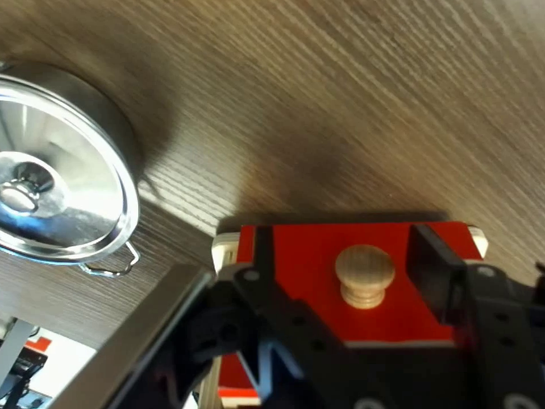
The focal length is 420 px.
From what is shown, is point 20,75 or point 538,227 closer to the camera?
point 20,75

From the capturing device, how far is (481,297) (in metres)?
0.106

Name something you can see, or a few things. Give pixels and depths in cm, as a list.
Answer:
- lidded metal pot (25, 171): 18.4 cm
- round wooden knob (364, 269): 17.8 cm

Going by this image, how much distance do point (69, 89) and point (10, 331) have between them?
1426mm

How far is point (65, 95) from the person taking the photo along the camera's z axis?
6.60 inches

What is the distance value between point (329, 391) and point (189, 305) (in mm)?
48

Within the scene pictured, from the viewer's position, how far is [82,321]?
310 mm

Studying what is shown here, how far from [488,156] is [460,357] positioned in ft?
0.433

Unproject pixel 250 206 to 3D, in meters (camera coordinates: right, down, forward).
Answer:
(-0.012, 0.001, 0.229)

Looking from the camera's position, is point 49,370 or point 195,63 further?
point 49,370

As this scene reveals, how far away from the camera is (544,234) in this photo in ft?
0.734

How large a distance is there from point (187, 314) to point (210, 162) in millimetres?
117

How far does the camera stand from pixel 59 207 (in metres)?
0.196

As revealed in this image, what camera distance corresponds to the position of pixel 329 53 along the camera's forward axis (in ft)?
0.569

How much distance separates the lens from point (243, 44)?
0.571 ft

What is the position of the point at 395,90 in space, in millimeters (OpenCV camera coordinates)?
(54, -50, 181)

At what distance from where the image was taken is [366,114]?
18.9cm
